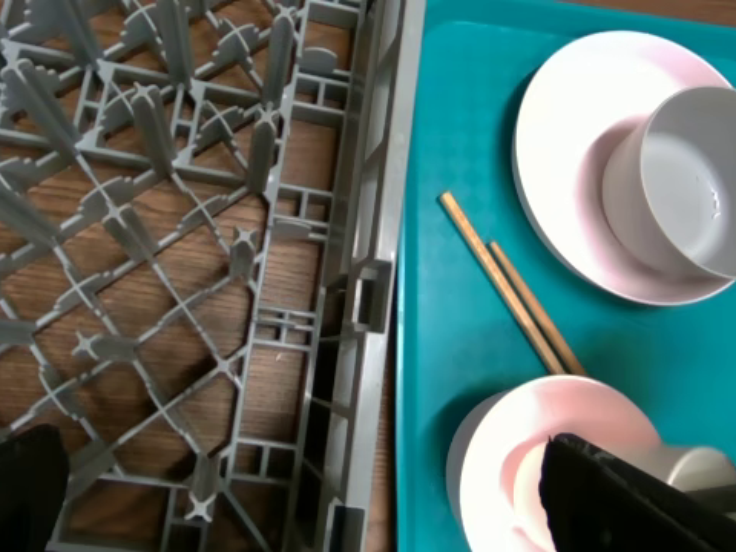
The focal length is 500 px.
<question>Which is in closer range of the fingertips, the plate located at (x=603, y=83) or the wooden chopstick located at (x=450, y=204)?</question>
<answer>Closest is the wooden chopstick.</answer>
<question>Which way to the cup located at (x=698, y=183) from the tool tip, left or right?</question>
<answer>I'm going with right.</answer>
<question>Does reaching the teal tray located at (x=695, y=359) mean moving the hand left or right?</question>
<answer>I'm going with right.</answer>
<question>How deep is the teal tray relative to the fingertips, in the gripper's pointing direction?</question>
<answer>7.8 in or so.</answer>
<question>Tell me how far into the scene the cup located at (x=698, y=183) sits, measured from the camera.</question>
<answer>The camera is 13.4 in from the cup located at (x=698, y=183).</answer>
